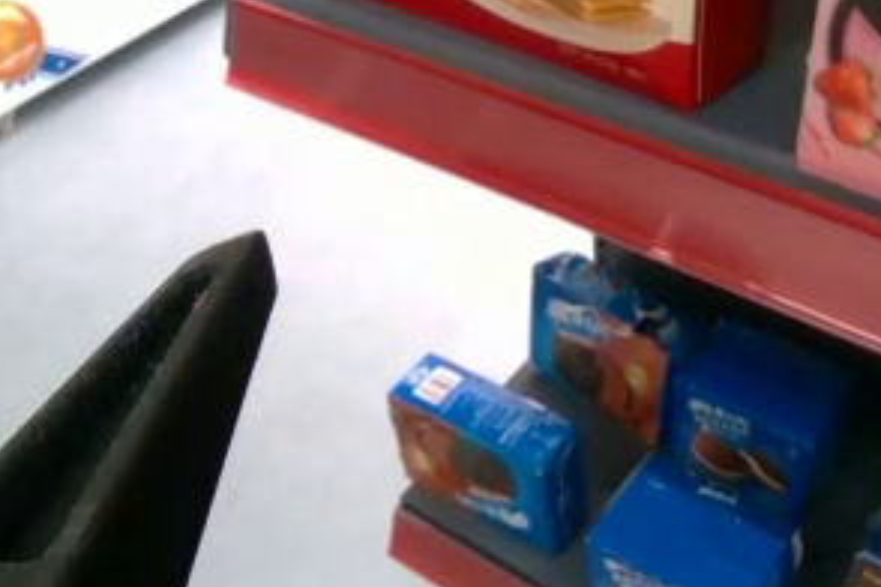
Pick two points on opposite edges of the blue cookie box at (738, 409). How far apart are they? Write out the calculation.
Physical size: about 11.2 cm
Edge pixels: (676, 378), (829, 454)
Apparent size = sqrt((829 - 676)^2 + (454 - 378)^2) = 171 px
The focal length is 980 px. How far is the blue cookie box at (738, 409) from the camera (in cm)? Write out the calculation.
Depth = focal length * physical size / apparent size = 980 * 11.2 / 171 = 64.2 cm
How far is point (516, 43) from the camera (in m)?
0.36
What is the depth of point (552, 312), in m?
0.72
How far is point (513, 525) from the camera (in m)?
0.67
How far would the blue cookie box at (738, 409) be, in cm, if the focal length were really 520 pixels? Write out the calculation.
Depth = focal length * physical size / apparent size = 520 * 11.2 / 171 = 34.1 cm
